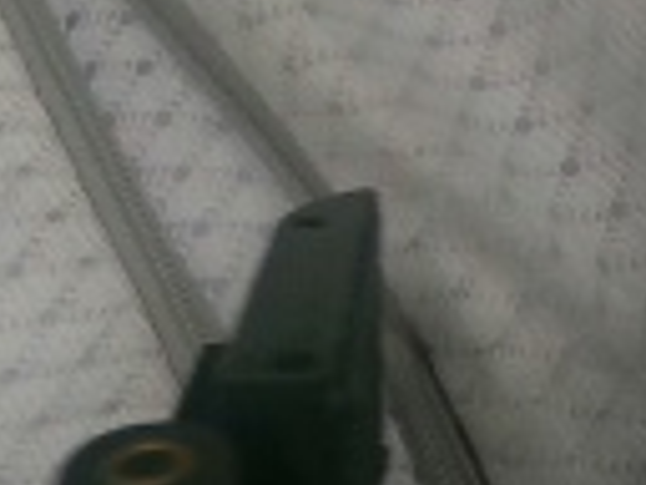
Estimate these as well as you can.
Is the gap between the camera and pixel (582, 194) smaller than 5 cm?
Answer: Nope.
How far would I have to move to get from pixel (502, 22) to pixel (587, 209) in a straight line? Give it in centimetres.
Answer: roughly 2.8 cm
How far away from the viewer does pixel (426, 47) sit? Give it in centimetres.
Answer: Around 13.1 cm.
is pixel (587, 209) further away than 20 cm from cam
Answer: Nope.
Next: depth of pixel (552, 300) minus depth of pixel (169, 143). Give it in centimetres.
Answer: -2.3 cm, approximately.
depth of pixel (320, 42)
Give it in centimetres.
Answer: The camera is 13.2 cm from pixel (320, 42).
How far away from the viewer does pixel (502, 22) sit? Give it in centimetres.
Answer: I'd estimate 12.9 cm.
